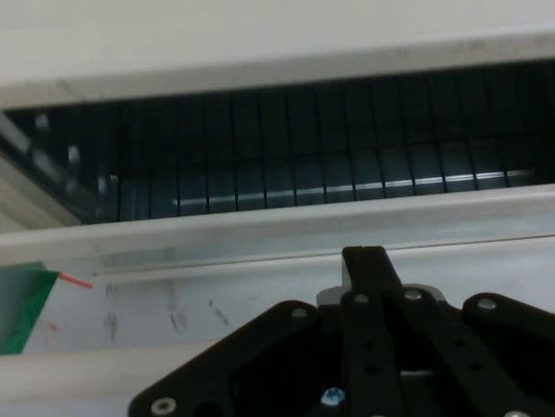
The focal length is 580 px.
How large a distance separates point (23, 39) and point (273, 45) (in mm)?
88

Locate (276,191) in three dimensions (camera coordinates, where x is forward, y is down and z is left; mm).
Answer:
(500, -15, 1)

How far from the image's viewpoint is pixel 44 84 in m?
0.204

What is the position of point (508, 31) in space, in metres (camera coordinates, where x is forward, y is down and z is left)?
(0.194, -0.059, -0.076)

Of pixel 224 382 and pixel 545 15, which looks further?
pixel 545 15

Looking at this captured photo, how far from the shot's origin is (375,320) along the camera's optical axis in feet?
0.430

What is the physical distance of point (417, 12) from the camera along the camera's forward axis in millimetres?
195

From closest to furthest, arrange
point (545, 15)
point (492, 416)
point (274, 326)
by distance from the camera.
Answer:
point (492, 416) < point (274, 326) < point (545, 15)

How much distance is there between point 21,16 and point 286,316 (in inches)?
5.83

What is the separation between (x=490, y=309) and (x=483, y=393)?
4.4 centimetres

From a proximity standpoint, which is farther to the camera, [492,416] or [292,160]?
[292,160]

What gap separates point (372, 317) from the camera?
13.3cm

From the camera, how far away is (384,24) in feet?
0.639

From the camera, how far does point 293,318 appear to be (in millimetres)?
139

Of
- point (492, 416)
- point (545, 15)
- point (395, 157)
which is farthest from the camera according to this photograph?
point (395, 157)

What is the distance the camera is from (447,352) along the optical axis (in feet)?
0.384

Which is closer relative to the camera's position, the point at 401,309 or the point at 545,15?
the point at 401,309

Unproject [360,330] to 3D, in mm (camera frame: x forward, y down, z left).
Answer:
(128, 27, -18)

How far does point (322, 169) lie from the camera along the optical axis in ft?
1.646

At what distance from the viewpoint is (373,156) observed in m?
0.502

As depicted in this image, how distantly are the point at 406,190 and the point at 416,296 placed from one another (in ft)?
1.177

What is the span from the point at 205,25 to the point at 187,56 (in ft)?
0.043

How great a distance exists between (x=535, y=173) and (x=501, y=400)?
0.437 metres
